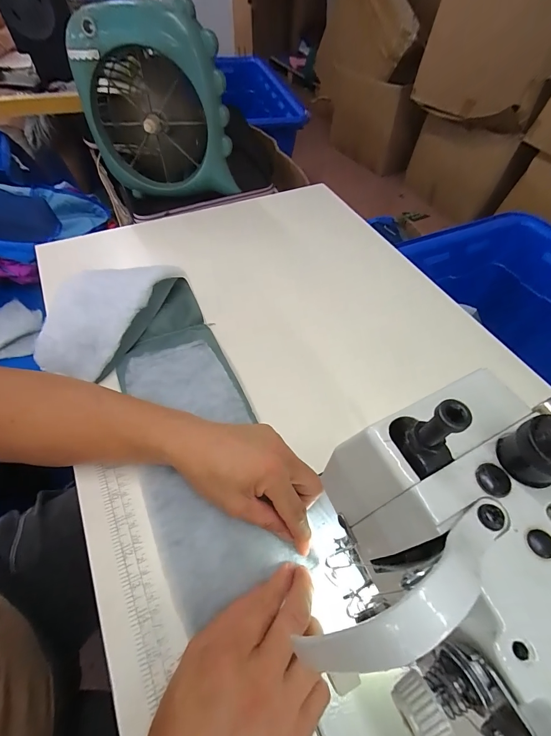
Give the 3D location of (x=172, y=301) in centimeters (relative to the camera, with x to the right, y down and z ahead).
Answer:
(-13.6, -8.7, 42.2)

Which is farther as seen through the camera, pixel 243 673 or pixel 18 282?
pixel 18 282

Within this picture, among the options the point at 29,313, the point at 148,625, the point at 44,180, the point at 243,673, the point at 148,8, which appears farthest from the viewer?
the point at 44,180

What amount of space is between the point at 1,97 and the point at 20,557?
4.024 ft

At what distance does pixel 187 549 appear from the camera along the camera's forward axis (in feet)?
0.876

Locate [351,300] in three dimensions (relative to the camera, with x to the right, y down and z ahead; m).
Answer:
(0.130, -0.117, 0.554)

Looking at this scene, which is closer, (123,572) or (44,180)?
(123,572)

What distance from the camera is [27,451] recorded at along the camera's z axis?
0.284 metres

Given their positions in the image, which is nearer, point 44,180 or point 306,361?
point 306,361

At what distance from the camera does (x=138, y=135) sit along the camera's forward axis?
0.637 meters

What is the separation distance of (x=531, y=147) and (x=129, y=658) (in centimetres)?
256.3

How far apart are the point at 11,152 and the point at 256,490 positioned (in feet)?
3.980

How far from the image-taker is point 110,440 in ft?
0.919

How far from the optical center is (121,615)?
1.488 feet

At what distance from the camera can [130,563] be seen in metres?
0.276

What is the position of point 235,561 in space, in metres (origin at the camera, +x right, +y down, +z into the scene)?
(-0.033, 0.160, 0.266)

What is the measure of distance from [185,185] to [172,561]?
63.1 centimetres

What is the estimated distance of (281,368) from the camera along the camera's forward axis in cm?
58.2

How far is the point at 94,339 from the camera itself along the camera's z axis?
37.0 centimetres

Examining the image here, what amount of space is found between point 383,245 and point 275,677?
1.832ft

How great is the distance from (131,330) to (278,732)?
36.0 centimetres

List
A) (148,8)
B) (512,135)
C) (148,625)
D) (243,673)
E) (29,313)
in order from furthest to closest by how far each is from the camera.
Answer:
1. (512,135)
2. (29,313)
3. (148,8)
4. (148,625)
5. (243,673)

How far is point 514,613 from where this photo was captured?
8.9cm
